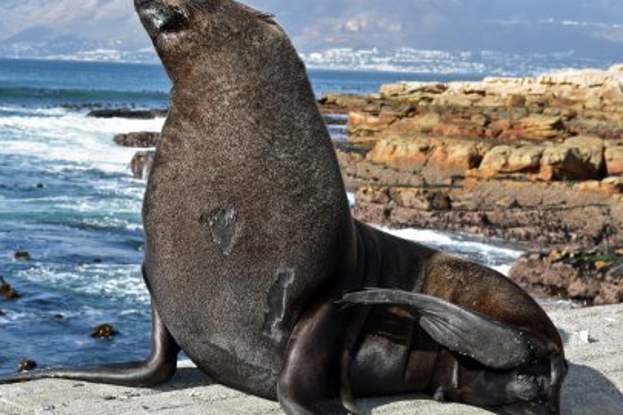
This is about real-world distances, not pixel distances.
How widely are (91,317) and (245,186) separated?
26.3ft

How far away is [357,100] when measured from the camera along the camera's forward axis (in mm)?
45080

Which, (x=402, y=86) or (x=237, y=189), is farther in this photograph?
(x=402, y=86)

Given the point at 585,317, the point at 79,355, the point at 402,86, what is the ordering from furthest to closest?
the point at 402,86, the point at 79,355, the point at 585,317

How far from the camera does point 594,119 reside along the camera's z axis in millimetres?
32836

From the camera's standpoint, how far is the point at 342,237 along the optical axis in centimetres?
387

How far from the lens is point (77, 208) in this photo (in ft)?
65.4

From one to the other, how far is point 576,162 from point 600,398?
1945 cm

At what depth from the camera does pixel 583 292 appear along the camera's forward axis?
43.5ft

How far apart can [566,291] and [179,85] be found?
10232 millimetres

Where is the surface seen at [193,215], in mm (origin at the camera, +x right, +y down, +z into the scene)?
(-402, 29, 3807)

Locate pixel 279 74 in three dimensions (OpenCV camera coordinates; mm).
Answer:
(-111, -457, 3878)

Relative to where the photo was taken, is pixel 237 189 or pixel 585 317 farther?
pixel 585 317

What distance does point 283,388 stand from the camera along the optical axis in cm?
368

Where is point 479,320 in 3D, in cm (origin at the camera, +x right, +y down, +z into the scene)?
(56, 38, 378)

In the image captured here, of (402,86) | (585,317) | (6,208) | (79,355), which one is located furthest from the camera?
(402,86)

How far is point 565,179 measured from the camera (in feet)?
74.9

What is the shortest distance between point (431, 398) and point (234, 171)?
3.59 feet

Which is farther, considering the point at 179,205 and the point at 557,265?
the point at 557,265

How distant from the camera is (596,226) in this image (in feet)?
61.2

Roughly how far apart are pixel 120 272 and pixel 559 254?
17.9 feet

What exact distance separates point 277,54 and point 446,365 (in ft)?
4.09

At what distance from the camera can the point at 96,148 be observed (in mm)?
32864
